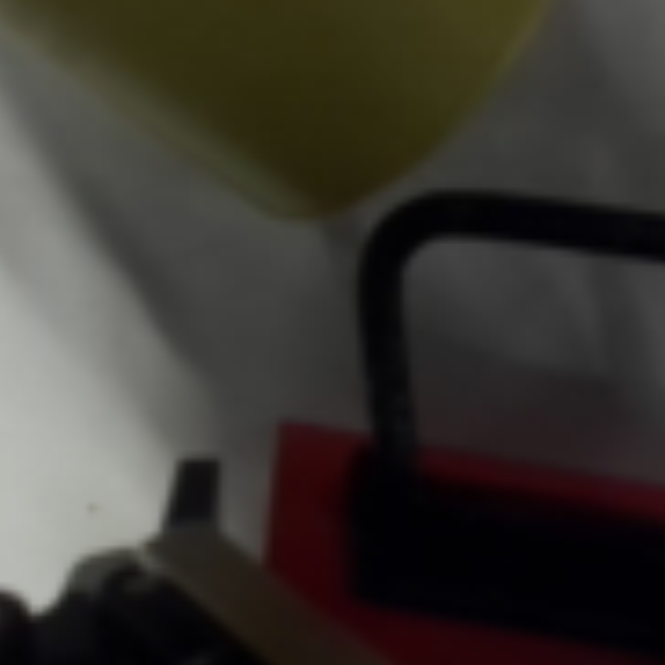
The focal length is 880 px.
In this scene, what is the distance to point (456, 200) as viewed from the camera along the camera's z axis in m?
0.17

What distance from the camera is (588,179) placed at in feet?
0.58

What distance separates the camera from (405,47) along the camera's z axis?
0.379 ft

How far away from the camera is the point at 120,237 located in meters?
0.18

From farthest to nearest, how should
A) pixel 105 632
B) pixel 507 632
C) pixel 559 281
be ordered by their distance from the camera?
pixel 559 281, pixel 507 632, pixel 105 632

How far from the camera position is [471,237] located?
167mm

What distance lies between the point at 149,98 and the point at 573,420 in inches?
4.84

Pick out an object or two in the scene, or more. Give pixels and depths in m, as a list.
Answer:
- yellow-green block [244,25]: 0.111 m
- drawer [559,537]: 0.166 m

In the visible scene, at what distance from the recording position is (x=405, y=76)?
0.386 ft

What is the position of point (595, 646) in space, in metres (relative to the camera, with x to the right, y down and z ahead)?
(0.046, 0.055, 0.156)

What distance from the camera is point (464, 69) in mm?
119

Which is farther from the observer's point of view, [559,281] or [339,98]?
[559,281]

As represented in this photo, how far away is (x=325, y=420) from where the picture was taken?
0.20 metres

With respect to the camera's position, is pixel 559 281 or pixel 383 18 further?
pixel 559 281

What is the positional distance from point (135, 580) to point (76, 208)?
0.322ft

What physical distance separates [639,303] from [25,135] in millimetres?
130

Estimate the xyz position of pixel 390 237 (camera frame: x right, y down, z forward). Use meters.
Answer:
(0.011, -0.017, 0.165)

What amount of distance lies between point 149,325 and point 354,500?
6.0cm
